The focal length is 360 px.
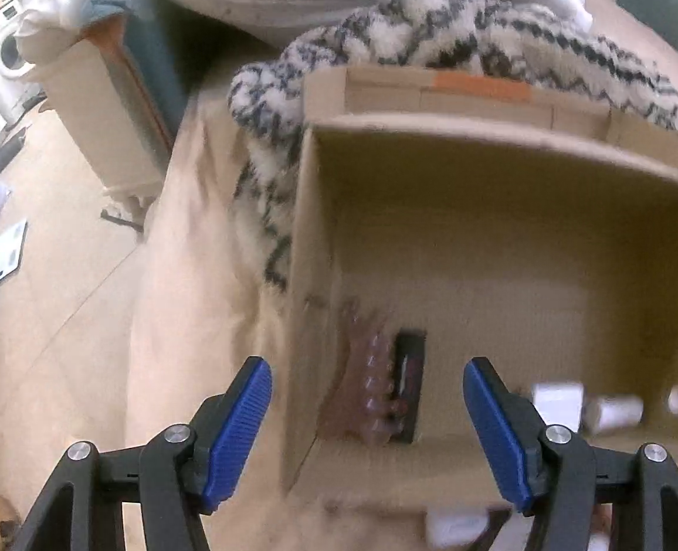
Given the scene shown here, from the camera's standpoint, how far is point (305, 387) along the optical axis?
0.626ft

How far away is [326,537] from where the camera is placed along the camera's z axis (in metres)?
0.202

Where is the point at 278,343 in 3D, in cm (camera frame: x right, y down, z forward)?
(-4.7, 5.2, 27.0)

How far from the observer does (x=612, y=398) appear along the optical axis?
21.7 cm

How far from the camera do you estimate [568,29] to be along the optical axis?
0.998ft

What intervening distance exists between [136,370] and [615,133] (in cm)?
52.2

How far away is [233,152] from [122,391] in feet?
2.251

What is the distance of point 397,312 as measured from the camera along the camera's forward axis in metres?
0.255

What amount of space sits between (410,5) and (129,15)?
0.317 m

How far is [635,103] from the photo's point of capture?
296 mm

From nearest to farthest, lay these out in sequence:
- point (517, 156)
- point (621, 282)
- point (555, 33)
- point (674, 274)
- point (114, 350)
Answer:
point (517, 156)
point (674, 274)
point (621, 282)
point (555, 33)
point (114, 350)

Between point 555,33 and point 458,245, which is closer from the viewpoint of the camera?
point 458,245

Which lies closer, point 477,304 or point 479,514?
point 479,514

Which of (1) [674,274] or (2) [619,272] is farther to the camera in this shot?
(2) [619,272]

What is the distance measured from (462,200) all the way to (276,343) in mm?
175

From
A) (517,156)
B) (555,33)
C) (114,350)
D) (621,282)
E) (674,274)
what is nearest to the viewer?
(517,156)

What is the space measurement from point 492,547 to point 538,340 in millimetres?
159

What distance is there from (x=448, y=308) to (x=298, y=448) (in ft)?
0.474

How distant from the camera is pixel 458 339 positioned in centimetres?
24.8

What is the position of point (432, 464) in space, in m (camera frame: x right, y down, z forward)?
(0.055, 0.115, 0.192)

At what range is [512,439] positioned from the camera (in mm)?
72

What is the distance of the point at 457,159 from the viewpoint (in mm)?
188

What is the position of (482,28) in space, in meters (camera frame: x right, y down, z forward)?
(0.160, -0.285, 0.320)
